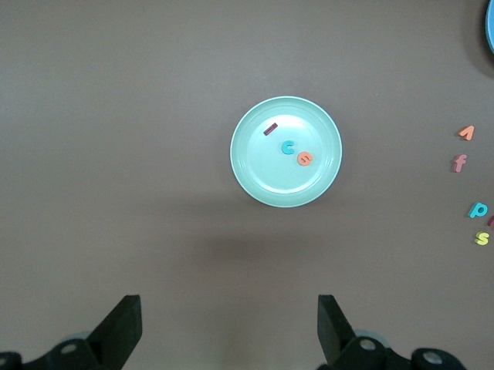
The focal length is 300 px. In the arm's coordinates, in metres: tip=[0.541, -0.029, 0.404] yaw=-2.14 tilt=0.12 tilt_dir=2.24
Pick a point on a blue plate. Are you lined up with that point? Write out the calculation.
Blue plate: at (280, 179)
Spot straight below the gripper: (252, 178)
Gap right in the image ≈ 0.052 m
Gap up in the image ≈ -0.003 m
Image right, in the arm's axes = (cos(yaw), sin(yaw)) = (cos(-2.14), sin(-2.14)) = (-0.539, -0.842)
Image up, in the arm's axes = (-sin(yaw), cos(yaw)) = (0.842, -0.539)
Move = gap right × image right + gap up × image up = 0.052 × (-0.539, -0.842) + (-0.003) × (0.842, -0.539) = (-0.031, -0.042) m
New position = tip + move = (0.541, -0.029) + (-0.031, -0.042) = (0.510, -0.071) m
Distance to move = √((-0.031)² + (-0.042)²) = 0.052 m
Lined up (within 0.02 m)? 0.052 ≥ 0.02, so no
